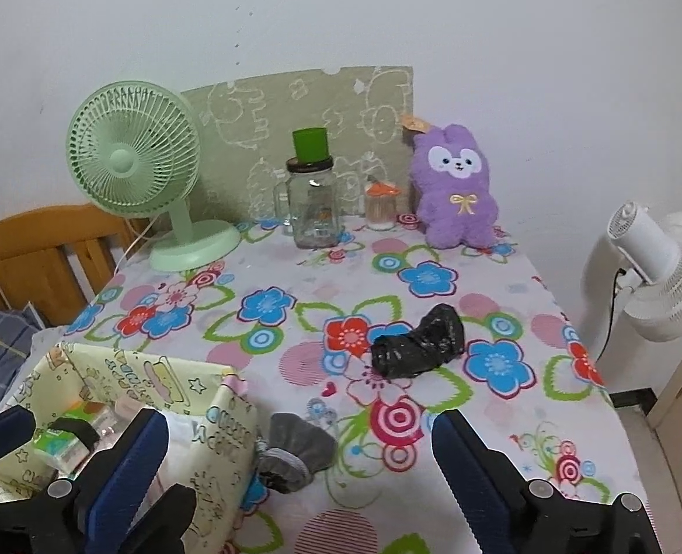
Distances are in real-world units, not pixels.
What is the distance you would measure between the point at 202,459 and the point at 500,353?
0.305m

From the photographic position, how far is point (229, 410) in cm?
20.5

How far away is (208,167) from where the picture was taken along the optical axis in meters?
0.639

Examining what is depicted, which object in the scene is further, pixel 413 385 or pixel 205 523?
pixel 413 385

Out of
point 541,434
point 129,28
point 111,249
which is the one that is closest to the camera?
point 541,434

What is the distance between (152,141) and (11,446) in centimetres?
40.8

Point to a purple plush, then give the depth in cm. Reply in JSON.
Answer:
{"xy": [456, 184], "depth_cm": 52.2}

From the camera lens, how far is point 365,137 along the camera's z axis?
0.607 m

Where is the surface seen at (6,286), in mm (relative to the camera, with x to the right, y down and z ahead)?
(-1026, -7, 753)

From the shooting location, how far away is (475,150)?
54.6 centimetres

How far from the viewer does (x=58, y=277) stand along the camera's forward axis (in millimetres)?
734

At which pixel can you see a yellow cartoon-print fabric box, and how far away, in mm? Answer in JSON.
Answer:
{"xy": [219, 441], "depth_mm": 189}

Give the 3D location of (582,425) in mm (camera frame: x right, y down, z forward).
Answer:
(229, 127, 257)

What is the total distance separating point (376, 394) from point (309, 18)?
0.577 meters

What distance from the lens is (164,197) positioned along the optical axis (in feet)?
1.510

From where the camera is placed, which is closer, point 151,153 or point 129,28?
point 151,153

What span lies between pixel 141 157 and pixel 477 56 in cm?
55.9

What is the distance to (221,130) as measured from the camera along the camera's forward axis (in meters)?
0.601

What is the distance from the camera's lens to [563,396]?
0.949ft
